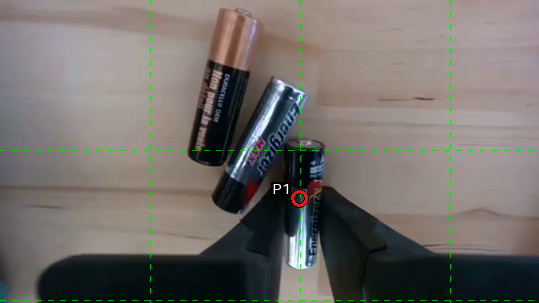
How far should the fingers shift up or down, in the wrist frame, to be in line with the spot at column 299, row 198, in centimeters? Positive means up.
+1.5

